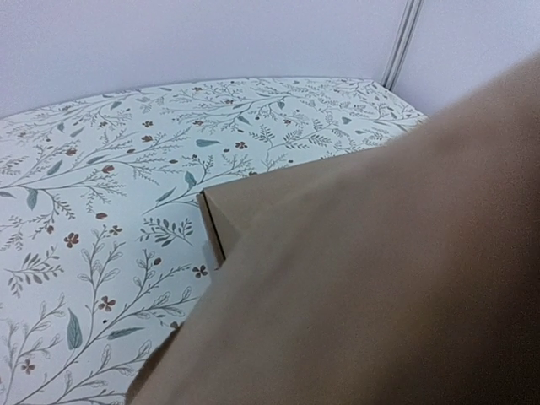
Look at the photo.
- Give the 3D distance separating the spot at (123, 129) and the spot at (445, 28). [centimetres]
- 74.3 cm
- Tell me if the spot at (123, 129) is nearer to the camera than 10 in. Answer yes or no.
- no
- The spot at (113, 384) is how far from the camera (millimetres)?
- 151 mm
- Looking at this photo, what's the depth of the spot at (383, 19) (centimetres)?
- 59.3 cm
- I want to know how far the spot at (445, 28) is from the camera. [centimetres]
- 53.6 cm
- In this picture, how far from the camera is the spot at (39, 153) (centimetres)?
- 30.2 cm
